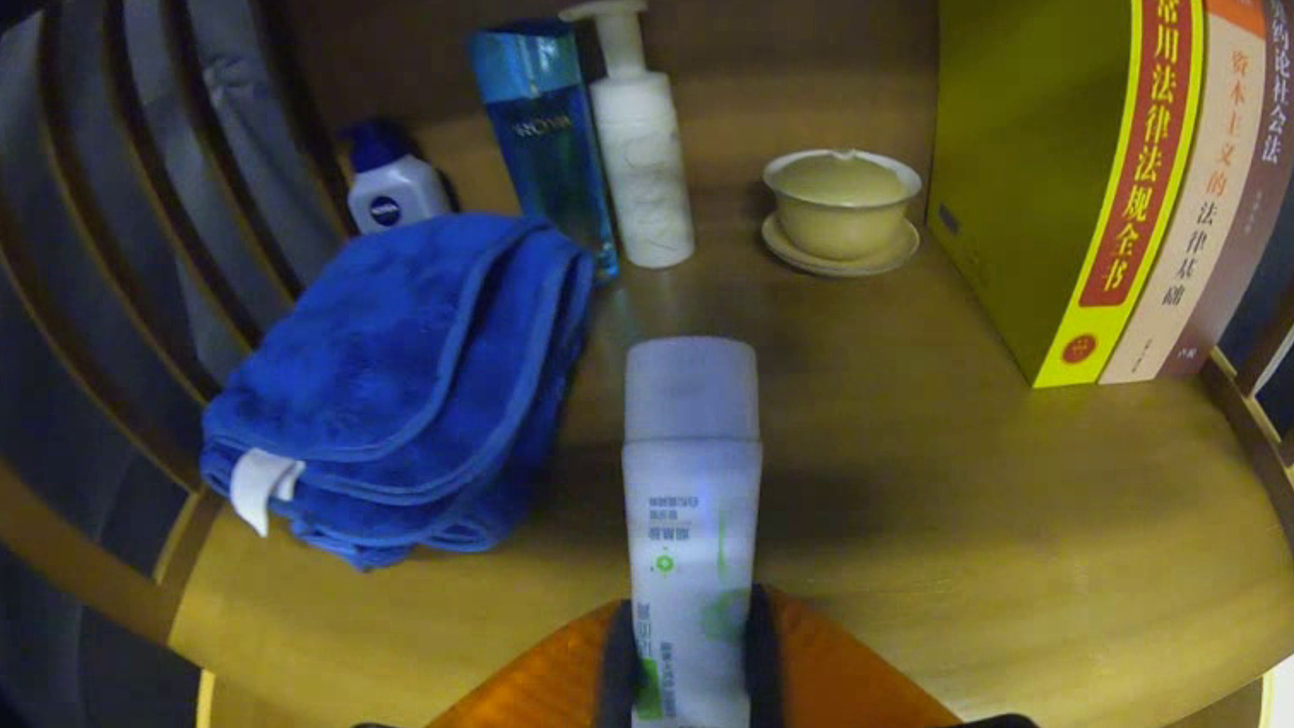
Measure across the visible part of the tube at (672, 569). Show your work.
Real size ≈ 2.8 cm
Edges: (630, 569), (752, 569)
Size in the image = 752 - 630 = 122 px
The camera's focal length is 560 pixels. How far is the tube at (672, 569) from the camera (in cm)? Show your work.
Depth = focal length × real size / size in the image = 560 × 2.8 / 122 = 12.9 cm
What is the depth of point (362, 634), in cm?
23.0
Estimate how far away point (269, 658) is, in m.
0.213
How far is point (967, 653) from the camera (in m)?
0.197
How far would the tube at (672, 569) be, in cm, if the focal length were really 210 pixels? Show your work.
Depth = focal length × real size / size in the image = 210 × 2.8 / 122 = 4.8 cm
